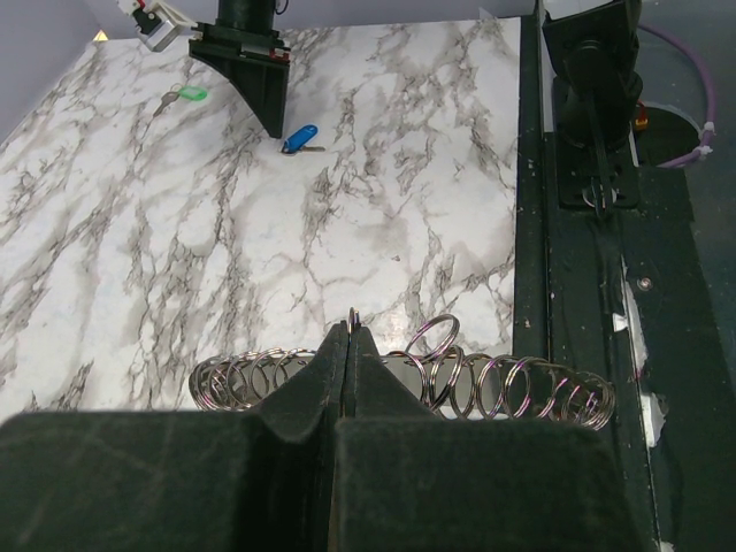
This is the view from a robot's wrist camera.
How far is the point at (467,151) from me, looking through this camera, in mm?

492 millimetres or so.

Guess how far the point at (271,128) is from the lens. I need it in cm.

I'd estimate 51.4 centimetres.

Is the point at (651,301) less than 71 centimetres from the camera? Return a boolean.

true

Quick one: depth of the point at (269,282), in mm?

Maybe 437 millimetres.

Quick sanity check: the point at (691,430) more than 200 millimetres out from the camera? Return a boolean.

true

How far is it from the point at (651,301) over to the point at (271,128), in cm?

About 42.0 centimetres, straight-line.

